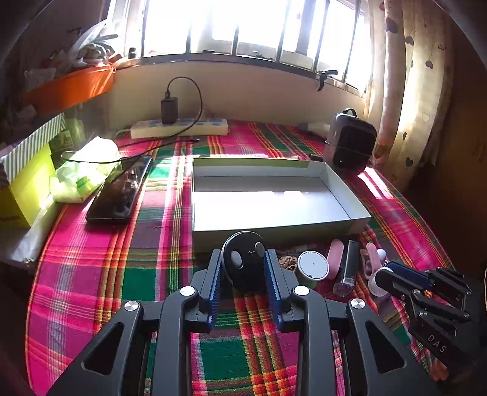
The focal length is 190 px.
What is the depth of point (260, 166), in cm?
30.6
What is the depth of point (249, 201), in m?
0.267
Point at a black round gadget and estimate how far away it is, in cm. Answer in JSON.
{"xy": [244, 250], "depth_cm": 11.5}
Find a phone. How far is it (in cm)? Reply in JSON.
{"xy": [112, 206], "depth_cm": 21.3}
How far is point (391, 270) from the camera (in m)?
0.127
